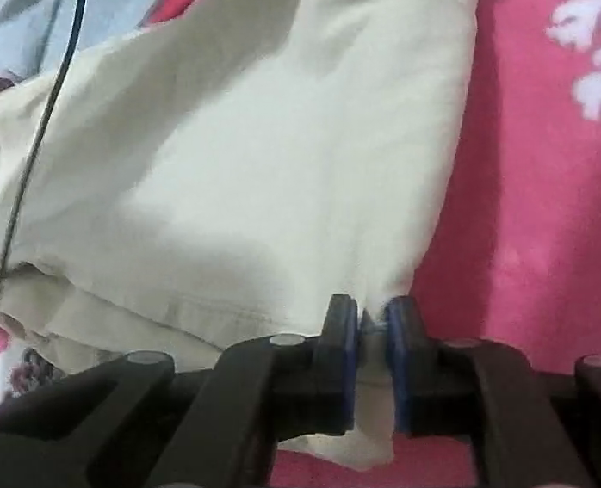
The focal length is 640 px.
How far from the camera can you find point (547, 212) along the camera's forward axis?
7.20 inches

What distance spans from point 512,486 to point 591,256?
124 mm

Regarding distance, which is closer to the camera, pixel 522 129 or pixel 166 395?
pixel 166 395

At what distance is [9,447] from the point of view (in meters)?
0.066

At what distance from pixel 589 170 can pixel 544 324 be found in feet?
0.161

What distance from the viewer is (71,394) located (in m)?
0.083

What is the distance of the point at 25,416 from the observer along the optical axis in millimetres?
77

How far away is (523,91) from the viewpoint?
208 millimetres

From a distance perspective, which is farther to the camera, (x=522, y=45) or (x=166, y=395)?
(x=522, y=45)

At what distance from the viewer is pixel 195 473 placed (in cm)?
6.7

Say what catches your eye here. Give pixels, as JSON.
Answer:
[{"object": "cream garment", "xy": [269, 142]}]

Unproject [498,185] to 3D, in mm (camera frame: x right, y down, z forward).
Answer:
(64, -19, 200)

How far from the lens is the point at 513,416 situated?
2.98 inches

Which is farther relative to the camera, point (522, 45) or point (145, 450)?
point (522, 45)

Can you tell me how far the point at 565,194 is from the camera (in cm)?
18.1

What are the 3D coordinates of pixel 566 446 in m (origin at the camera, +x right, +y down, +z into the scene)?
(0.030, 0.024, 0.068)

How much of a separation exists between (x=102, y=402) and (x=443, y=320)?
13.4 cm

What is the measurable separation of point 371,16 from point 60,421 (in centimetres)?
18.9
